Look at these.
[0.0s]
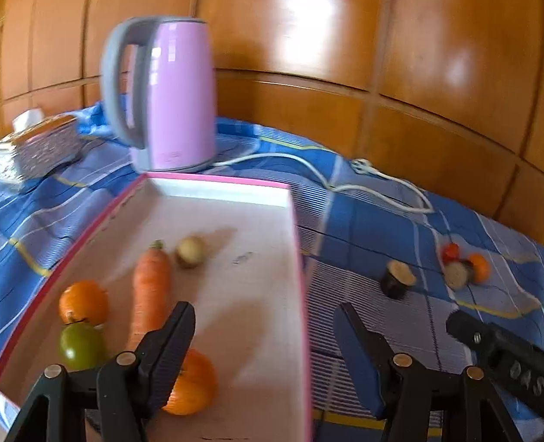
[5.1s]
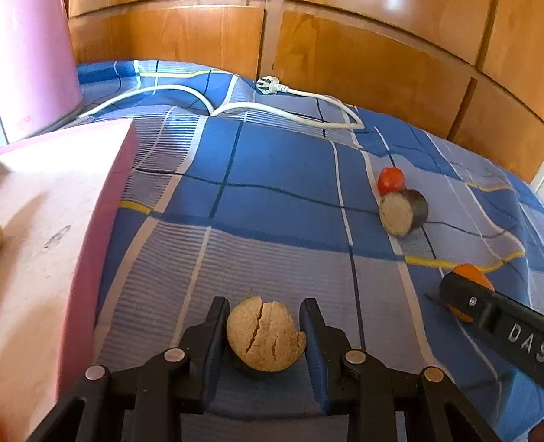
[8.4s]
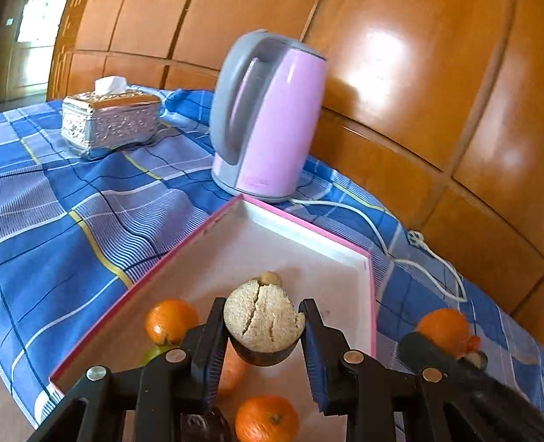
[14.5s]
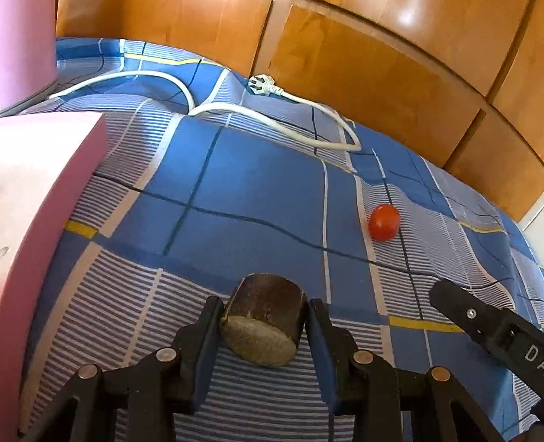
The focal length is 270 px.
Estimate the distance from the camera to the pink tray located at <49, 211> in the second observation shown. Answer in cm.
14.4 cm
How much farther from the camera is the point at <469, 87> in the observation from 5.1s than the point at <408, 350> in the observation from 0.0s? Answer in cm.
17.9 cm
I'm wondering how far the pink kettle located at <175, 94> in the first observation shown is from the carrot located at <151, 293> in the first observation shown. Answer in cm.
27.5 cm
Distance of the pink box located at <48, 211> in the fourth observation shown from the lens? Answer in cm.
9.4 cm
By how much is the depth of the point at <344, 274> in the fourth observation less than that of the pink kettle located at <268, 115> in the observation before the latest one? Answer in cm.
16.9 cm
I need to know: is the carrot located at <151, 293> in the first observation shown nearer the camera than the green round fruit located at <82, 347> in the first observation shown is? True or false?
False
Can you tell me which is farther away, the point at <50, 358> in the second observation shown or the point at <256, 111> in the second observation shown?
The point at <256, 111> in the second observation shown
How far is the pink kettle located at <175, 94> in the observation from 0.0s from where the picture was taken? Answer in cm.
31.6 cm
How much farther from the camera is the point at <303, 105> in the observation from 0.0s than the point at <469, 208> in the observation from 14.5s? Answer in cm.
15.3 cm
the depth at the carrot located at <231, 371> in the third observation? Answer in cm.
15.1 cm
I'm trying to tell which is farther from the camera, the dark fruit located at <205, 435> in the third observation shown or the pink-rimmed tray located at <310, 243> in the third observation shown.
The pink-rimmed tray
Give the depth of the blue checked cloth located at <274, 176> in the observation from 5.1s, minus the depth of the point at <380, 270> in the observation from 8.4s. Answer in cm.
-13.3 cm
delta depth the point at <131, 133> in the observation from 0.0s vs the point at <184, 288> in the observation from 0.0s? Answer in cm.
10.5 cm
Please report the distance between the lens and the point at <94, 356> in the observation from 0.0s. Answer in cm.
11.5 cm
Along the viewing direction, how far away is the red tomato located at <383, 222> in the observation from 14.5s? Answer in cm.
19.3 cm
